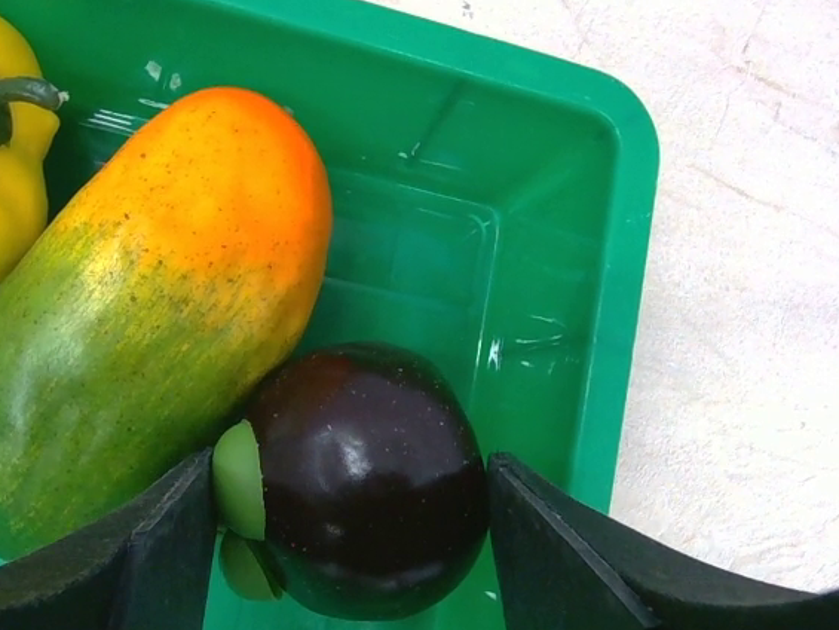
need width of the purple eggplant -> 57 millimeters wide.
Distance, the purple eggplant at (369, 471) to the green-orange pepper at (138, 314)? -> Roughly 55 millimeters.
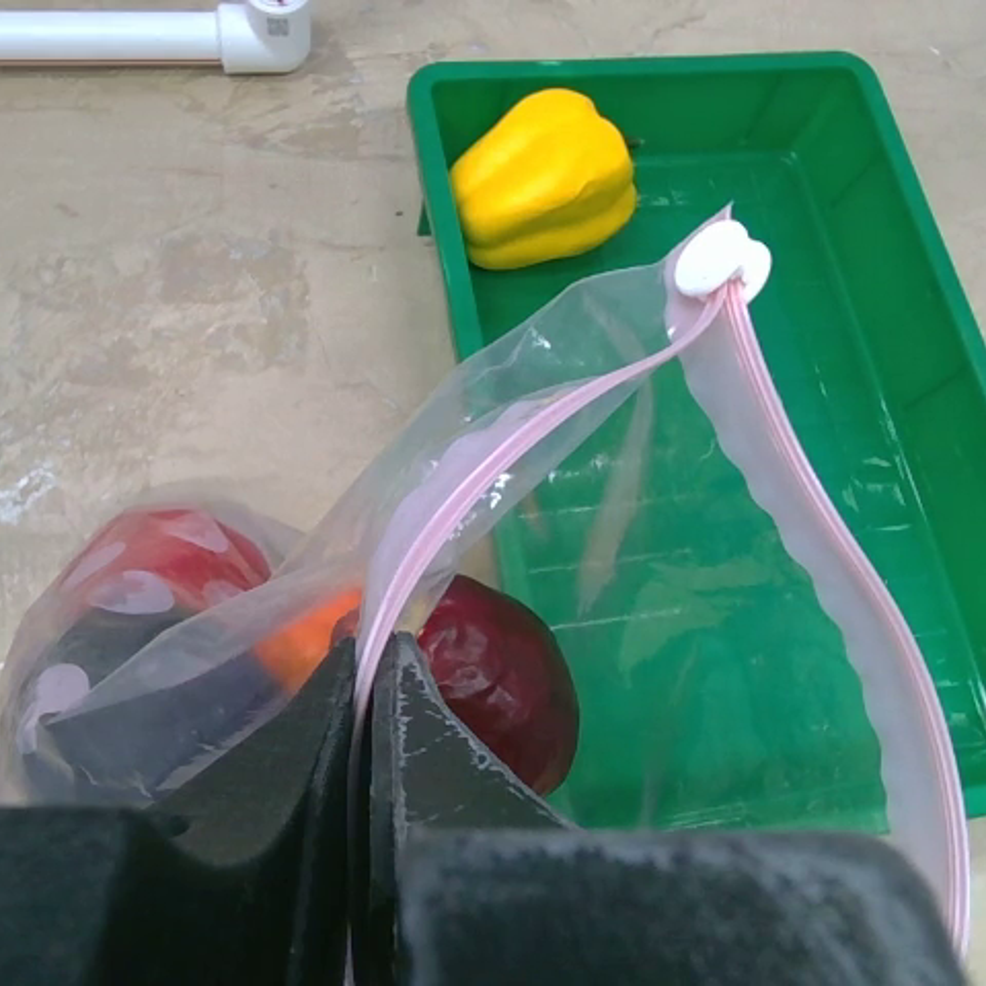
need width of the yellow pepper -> 83 millimeters wide.
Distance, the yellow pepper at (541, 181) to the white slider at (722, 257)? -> Roughly 268 millimeters.
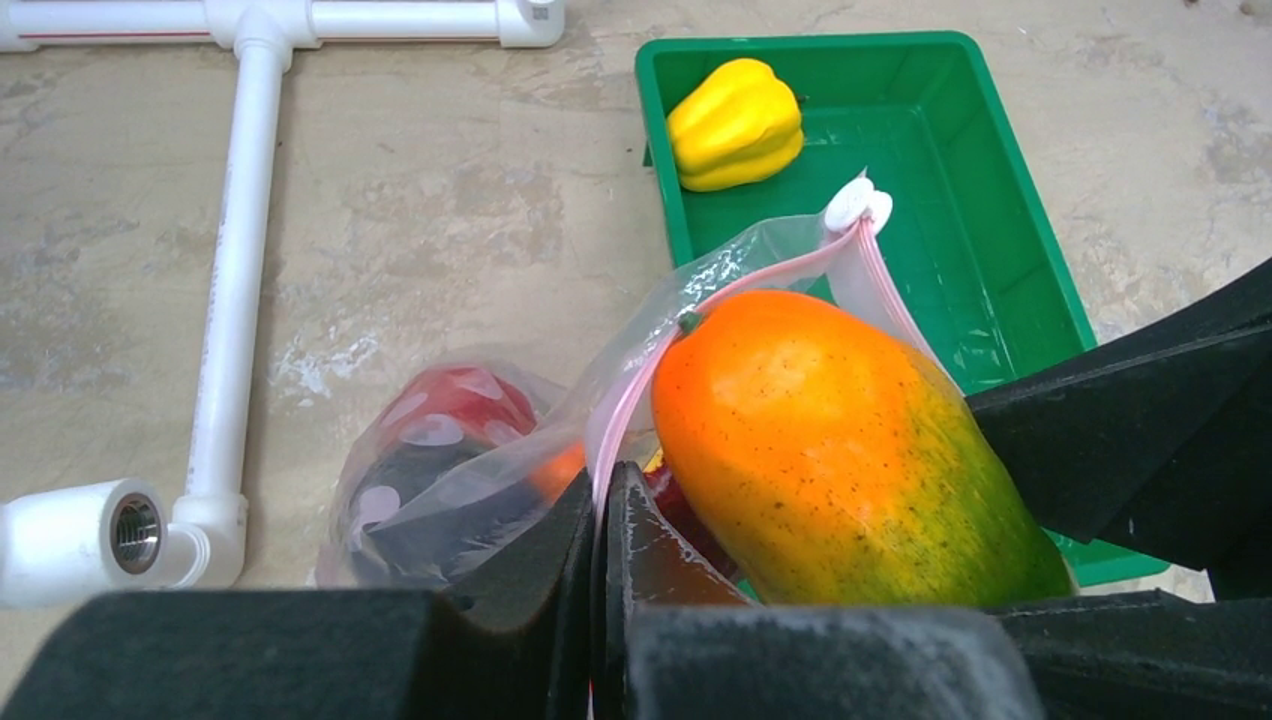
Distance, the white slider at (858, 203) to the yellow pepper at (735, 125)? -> Roughly 268 millimeters.
